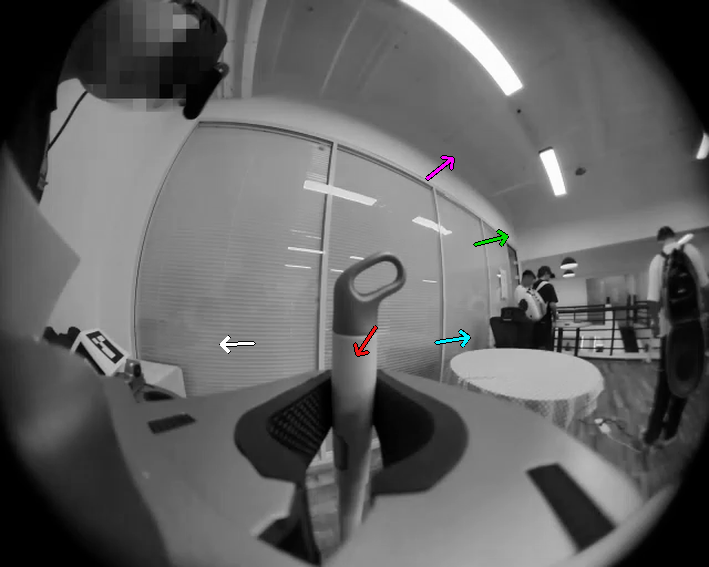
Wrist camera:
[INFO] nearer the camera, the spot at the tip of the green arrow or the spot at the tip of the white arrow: spot at the tip of the white arrow
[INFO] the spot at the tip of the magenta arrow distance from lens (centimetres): 197
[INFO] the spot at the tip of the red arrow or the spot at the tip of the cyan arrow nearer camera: spot at the tip of the red arrow
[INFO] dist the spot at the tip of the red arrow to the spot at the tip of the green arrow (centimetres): 454
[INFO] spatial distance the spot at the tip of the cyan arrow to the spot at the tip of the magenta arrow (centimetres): 255
